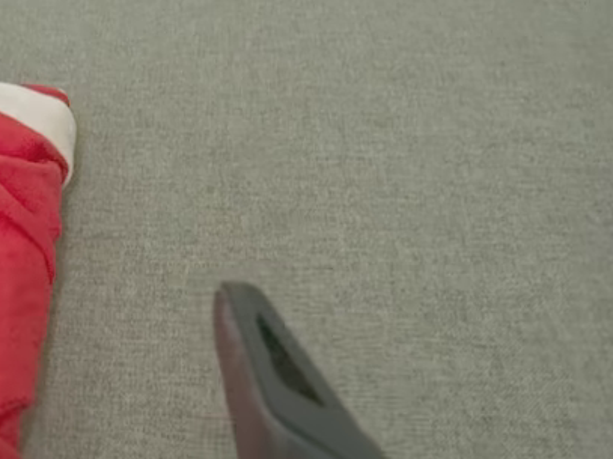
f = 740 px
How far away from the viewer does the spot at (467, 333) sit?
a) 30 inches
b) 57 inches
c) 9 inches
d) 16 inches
c)
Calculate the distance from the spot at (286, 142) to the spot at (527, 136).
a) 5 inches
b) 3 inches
b)
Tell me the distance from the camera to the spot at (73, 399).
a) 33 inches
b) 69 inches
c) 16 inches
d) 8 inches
d)
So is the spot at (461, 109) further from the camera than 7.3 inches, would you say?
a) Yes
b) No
a)
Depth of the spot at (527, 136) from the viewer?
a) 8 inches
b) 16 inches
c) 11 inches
c)
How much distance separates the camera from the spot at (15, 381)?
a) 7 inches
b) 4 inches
a)
